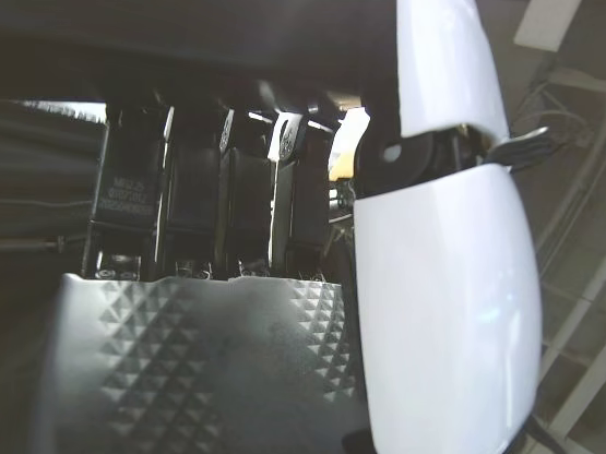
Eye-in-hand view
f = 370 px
What is the distance between the spot at pixel (582,416) and the spot at pixel (26,208), measured point to point?
(A) 3.06 metres (B) 5.71 metres
=> A
Find the distance between the spot at pixel (580,245) and the camera.
(A) 0.77 metres (B) 2.04 metres (C) 3.33 metres (D) 1.25 metres
=> B
What's the camera's distance to the spot at pixel (605,445)?
(A) 1.18 metres (B) 2.06 metres (C) 0.68 metres
=> B
